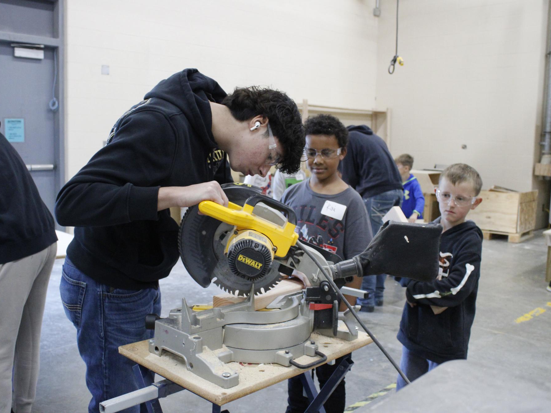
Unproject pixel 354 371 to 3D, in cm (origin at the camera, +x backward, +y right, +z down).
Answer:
(-273, 43, 89)

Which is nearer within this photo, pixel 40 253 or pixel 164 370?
pixel 164 370

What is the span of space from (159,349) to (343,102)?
713cm

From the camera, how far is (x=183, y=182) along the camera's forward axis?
1.27 metres

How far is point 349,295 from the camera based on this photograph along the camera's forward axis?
1382mm

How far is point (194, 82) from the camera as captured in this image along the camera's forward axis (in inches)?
52.5

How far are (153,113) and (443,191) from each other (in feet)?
3.89

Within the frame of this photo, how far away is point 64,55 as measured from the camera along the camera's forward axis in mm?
4678

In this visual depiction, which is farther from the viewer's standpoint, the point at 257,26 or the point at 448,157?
the point at 448,157

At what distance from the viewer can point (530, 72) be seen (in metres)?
6.90

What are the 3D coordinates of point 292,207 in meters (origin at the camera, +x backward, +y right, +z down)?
(-2.18, 0.07, 0.00)

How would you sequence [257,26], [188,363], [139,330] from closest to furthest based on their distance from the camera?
[188,363], [139,330], [257,26]

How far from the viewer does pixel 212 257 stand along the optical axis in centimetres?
124

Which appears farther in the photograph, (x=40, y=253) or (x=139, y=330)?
(x=40, y=253)

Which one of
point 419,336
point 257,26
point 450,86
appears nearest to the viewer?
point 419,336

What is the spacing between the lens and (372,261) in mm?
1169

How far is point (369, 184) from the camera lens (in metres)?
3.64

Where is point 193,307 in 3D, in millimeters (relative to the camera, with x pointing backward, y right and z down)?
(-1221, -199, 247)

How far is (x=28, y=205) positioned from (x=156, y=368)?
1.00m

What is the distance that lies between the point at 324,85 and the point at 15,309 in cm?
631

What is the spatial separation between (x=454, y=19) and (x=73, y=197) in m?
7.67

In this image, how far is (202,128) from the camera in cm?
128

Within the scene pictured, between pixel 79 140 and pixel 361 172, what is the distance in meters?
2.82
